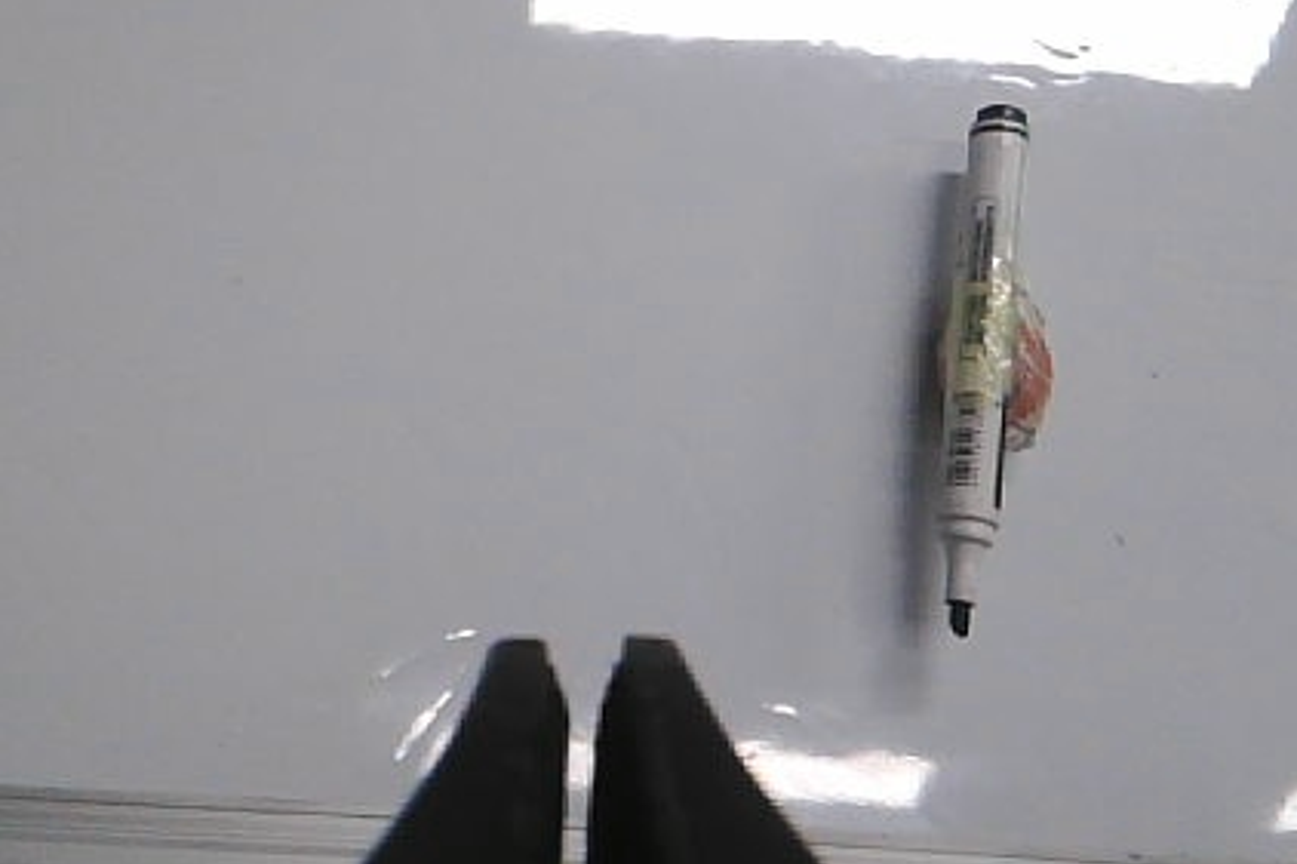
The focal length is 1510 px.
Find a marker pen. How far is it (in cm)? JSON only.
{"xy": [978, 345], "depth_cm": 36.7}
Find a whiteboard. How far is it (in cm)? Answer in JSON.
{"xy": [167, 324], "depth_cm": 36.2}
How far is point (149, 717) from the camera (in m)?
0.33
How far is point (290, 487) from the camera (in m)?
0.35
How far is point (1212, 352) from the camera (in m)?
0.40
